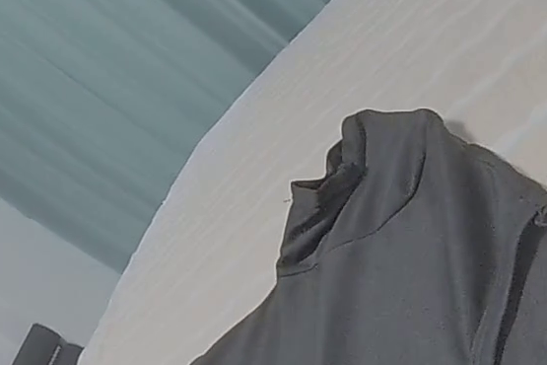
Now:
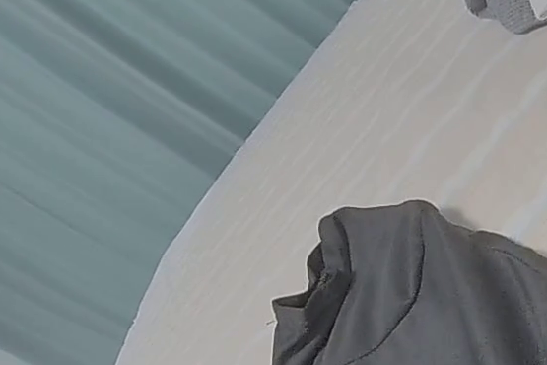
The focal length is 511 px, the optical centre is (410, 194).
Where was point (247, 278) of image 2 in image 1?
[273, 167]
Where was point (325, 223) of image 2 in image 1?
[348, 122]
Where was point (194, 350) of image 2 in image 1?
[217, 230]
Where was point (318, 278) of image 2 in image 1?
[335, 169]
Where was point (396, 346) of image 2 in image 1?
[387, 235]
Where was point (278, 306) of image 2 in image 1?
[296, 187]
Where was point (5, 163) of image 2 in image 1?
[55, 41]
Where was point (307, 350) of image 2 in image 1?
[316, 229]
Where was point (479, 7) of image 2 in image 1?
out of view
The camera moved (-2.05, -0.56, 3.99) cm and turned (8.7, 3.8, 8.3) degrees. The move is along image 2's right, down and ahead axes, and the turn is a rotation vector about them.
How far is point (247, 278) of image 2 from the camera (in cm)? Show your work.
Match in image 1: (273, 167)
Lens distortion: small
With the camera's turn undone = (273, 167) rotated by (-8.7, -3.8, -8.3) degrees = (238, 268)
Parallax in y = 268 - 278 = -10 px
Pixels from centre = 268 - 194 = 74 px
Depth = (focal length * move down - pixels from centre * move ahead) / parallax = (511 * (-0.56) - 74 * 3.99) / (-10) = (-286.16 - 295.26) / (-10) = -581.42 / (-10) = 58.1 cm
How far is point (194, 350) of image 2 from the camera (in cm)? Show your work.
Match in image 1: (217, 230)
Lens distortion: too large to triangulate
Depth by eye ≈ 60.8 cm
